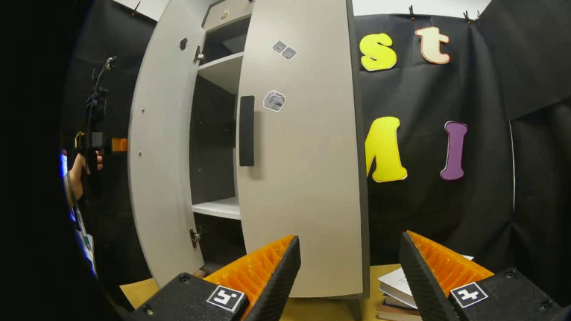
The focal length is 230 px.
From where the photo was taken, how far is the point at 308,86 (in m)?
0.414

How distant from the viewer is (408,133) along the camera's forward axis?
78.9 centimetres

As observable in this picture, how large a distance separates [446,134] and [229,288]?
94.2cm

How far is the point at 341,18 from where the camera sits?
1.331 ft

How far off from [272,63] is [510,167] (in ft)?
3.383

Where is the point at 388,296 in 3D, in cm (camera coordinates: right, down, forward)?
(20.7, 35.7, 38.0)

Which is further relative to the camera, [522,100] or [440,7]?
[440,7]

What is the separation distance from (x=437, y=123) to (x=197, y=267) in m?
1.067

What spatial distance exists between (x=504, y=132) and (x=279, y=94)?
0.949 meters

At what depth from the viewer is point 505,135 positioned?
1.976 feet

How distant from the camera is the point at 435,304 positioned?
5.8 cm

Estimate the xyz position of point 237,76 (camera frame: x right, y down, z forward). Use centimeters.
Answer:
(-17.1, -30.1, 67.0)

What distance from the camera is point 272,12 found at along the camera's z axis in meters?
0.457

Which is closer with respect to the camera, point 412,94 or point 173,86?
point 173,86

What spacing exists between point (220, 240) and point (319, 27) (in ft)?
2.553

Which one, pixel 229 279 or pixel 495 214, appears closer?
pixel 229 279

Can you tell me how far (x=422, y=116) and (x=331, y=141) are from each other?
605mm

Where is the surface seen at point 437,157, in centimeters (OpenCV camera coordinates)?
(59.1, -1.3, 74.6)

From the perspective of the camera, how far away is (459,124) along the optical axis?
703 mm

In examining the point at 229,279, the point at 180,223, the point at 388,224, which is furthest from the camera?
the point at 388,224

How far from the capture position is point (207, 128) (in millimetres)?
722

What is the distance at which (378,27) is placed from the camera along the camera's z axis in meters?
0.816

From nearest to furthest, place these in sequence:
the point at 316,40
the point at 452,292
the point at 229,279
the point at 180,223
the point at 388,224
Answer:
the point at 452,292, the point at 229,279, the point at 316,40, the point at 180,223, the point at 388,224
